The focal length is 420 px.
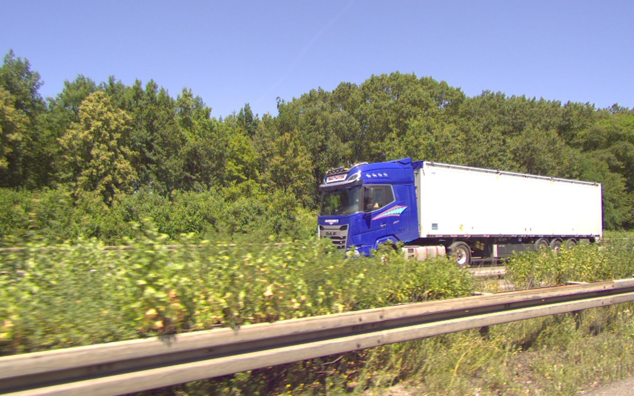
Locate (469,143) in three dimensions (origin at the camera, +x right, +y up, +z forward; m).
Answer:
(17.77, 6.08, 50.80)

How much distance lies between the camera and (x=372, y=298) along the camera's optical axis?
3832 millimetres

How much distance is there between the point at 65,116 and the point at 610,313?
43413 mm

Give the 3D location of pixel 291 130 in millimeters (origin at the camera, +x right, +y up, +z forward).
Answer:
(-3033, 7471, 49090)

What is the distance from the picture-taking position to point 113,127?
118ft

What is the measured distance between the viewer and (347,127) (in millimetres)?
65754

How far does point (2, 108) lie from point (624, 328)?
3771 centimetres

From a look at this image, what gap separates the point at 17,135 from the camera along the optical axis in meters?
30.9

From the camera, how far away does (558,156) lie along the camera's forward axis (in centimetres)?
5577

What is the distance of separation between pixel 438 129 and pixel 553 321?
145 ft

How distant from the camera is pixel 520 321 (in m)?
5.17

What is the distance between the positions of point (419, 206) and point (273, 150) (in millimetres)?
31707

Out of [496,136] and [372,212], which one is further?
[496,136]

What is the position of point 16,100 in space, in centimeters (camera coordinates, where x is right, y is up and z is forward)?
(-2464, 769, 3317)

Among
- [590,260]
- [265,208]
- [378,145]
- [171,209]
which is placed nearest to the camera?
[590,260]

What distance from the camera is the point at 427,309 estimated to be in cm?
384

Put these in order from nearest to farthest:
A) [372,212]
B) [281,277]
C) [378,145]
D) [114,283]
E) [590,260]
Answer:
[281,277]
[114,283]
[590,260]
[372,212]
[378,145]

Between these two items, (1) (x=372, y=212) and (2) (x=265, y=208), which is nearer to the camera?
(1) (x=372, y=212)

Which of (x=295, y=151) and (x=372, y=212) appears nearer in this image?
(x=372, y=212)

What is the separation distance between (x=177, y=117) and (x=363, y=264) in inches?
1615

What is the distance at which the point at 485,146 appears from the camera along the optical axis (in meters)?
51.7

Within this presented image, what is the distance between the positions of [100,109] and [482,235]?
31.0 m

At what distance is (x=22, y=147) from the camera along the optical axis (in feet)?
107
